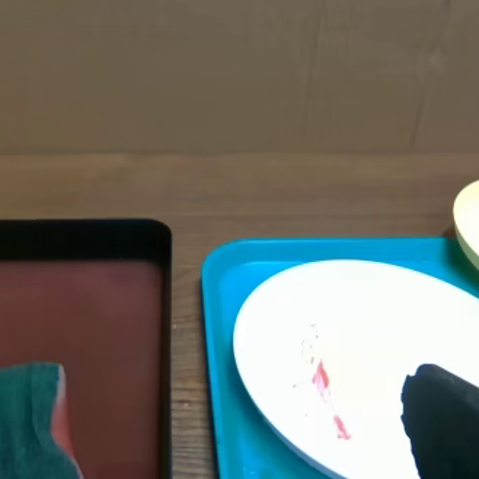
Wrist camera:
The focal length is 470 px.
1. From the camera's own point of view, is the sponge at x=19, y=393 toward its right or left?
left
2. A gripper heading camera-left to come level with the sponge halts here. Which error is this, overshot or stopped short?
stopped short
3. On which side should I place a label so it sits over the plate at x=345, y=321, left or right?
right
